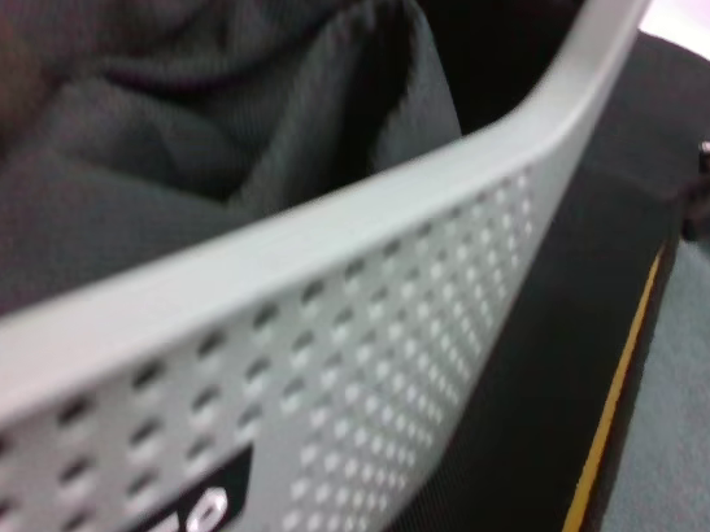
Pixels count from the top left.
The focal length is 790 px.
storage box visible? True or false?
True

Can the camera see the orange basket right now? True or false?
False

